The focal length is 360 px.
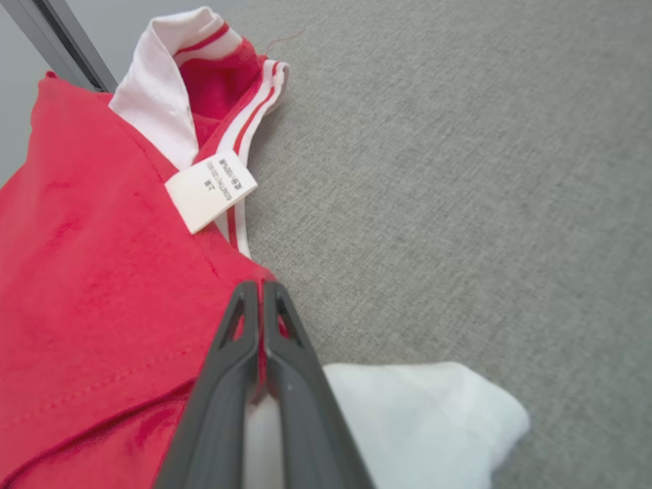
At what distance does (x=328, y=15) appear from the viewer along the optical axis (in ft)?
0.814

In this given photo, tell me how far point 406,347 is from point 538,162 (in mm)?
92

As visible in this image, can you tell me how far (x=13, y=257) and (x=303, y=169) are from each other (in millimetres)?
124

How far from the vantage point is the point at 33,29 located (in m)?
0.378

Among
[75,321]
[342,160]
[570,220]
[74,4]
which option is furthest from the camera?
[74,4]

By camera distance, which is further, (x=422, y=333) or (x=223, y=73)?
(x=223, y=73)

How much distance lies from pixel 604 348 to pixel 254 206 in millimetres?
126

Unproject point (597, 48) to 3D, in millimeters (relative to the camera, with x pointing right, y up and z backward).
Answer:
(132, 96, -193)

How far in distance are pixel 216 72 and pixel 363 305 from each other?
0.432 feet

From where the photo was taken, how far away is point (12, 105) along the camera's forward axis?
389mm

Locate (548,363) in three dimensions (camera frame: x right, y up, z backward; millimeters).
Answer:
(63, -34, -114)

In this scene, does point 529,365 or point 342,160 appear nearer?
point 529,365

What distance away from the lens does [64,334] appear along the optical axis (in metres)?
0.108

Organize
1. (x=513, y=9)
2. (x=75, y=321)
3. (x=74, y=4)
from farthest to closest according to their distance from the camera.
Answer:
1. (x=74, y=4)
2. (x=513, y=9)
3. (x=75, y=321)

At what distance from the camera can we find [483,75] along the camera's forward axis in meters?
0.189

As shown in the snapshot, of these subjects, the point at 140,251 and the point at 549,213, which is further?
the point at 549,213

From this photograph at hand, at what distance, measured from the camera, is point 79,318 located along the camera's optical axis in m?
0.110

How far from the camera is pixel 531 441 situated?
10.4cm

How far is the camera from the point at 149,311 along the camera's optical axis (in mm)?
111

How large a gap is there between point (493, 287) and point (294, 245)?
2.70 inches

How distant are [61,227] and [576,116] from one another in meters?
0.214

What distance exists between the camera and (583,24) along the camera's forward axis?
20.7cm

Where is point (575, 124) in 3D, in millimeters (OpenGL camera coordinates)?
(101, 49, -164)
